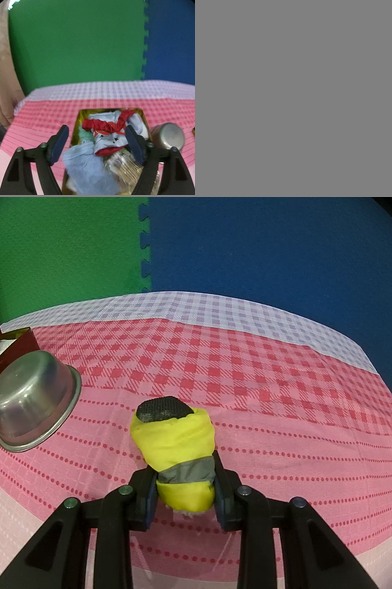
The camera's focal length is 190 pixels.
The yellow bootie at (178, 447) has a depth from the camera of 9.2 centimetres.
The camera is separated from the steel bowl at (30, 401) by 11.0 centimetres.
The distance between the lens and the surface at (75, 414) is 14.3 centimetres.
